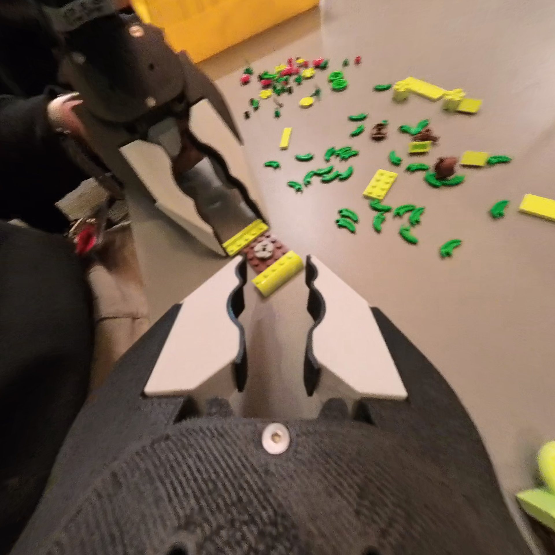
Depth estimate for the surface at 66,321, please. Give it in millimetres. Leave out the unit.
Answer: 160
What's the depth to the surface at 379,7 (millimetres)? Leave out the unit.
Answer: 361
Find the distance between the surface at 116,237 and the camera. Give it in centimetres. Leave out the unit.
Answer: 27.0
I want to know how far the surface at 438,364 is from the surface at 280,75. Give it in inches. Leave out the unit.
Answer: 15.1
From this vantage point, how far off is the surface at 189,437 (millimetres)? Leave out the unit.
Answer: 50
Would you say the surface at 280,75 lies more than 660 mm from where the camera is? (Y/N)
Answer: N.
